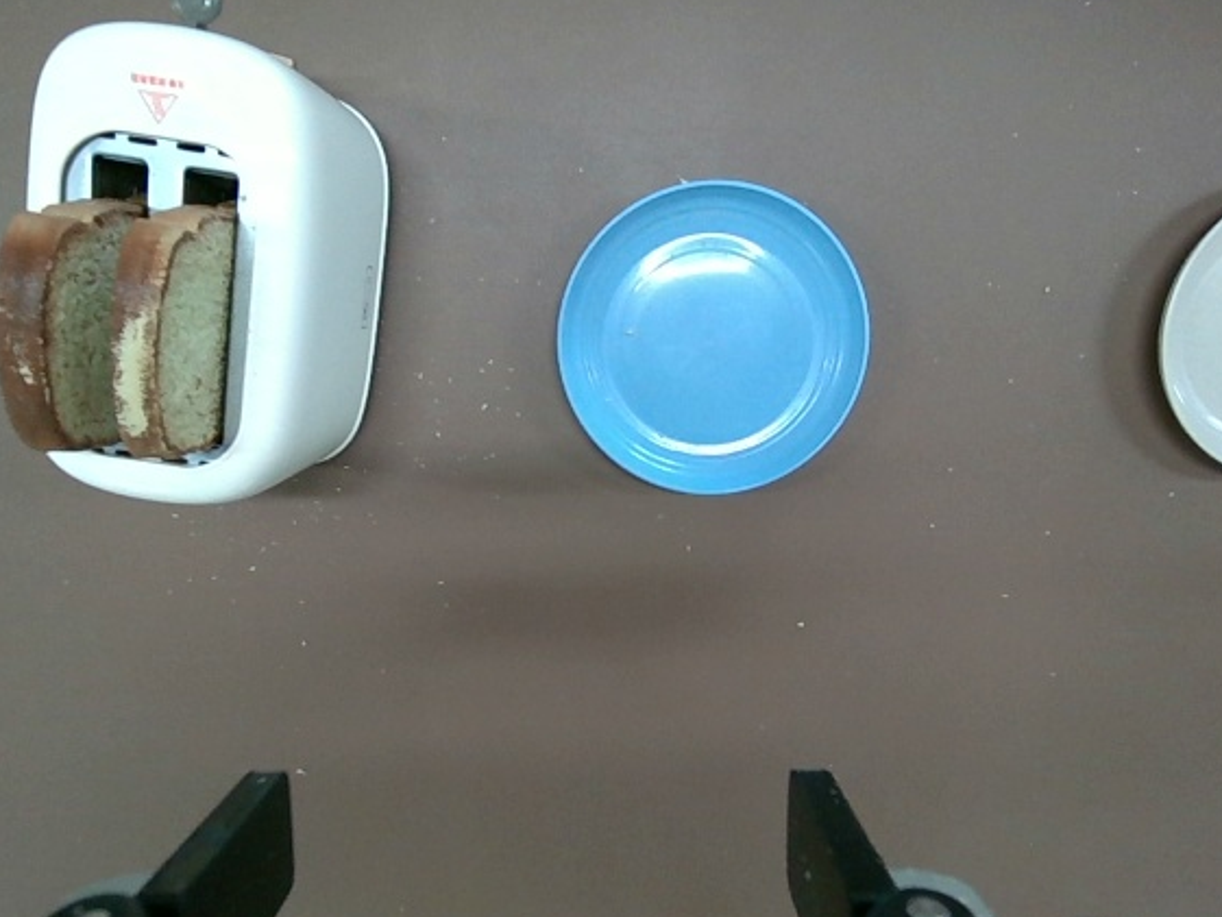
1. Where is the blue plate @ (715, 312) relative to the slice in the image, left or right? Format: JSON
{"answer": "right"}
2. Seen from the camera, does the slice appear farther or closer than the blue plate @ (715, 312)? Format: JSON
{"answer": "closer"}
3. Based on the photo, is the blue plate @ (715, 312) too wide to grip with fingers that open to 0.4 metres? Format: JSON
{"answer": false}
